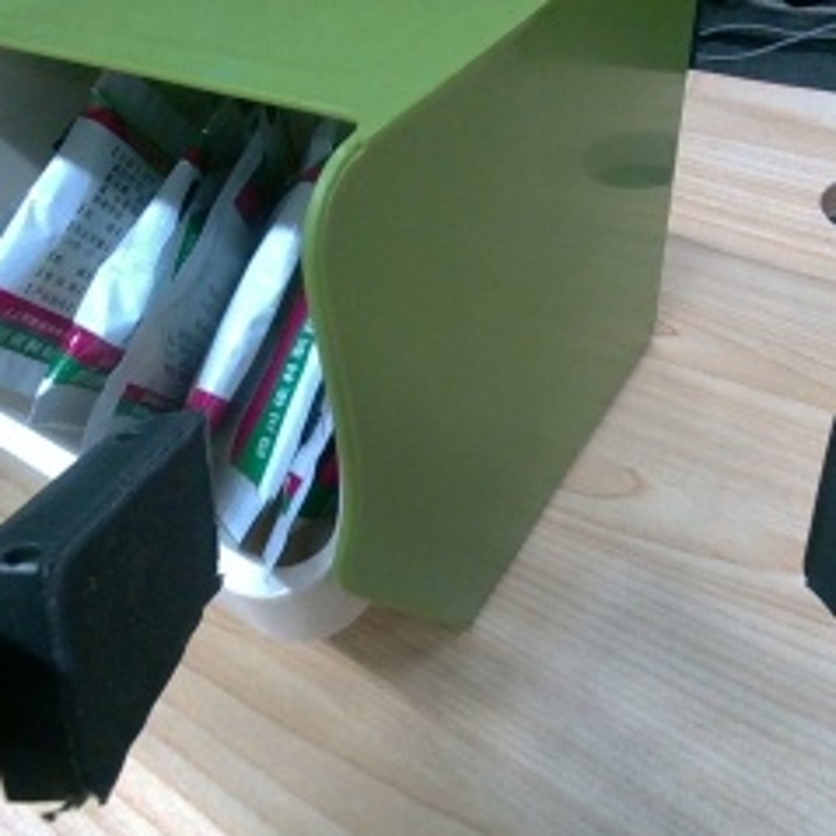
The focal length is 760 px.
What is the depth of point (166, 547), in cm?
7.9
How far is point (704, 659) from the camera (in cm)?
17.4
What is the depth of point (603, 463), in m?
0.215
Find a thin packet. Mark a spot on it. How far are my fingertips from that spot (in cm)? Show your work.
Where the fingertips would meet: pixel (496, 463), depth ≈ 11.2 cm
Thin packet: pixel (134, 271), depth ≈ 16.6 cm
Ahead = object depth - fingertip depth = 16.6 - 11.2 = 5.4 cm
Right of the fingertips ≈ -7.5 cm
Down from the fingertips ≈ -3.9 cm
Straight-line distance = √(ahead² + right² + down²) = √(5.4² + (-7.5)² + (-3.9)²) = 10.0 cm
